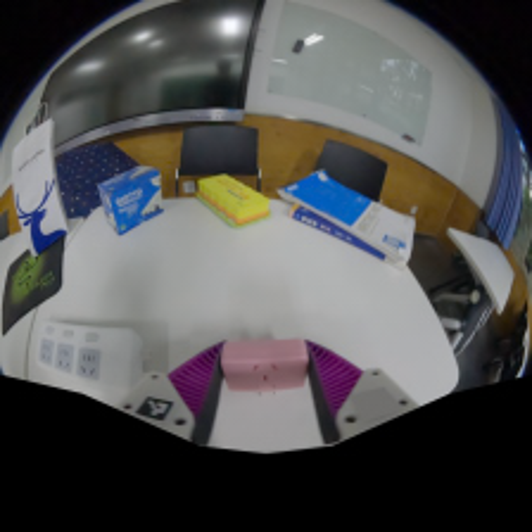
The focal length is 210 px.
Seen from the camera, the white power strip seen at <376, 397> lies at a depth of 0.077 m.
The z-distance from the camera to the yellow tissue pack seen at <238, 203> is 0.349 m.
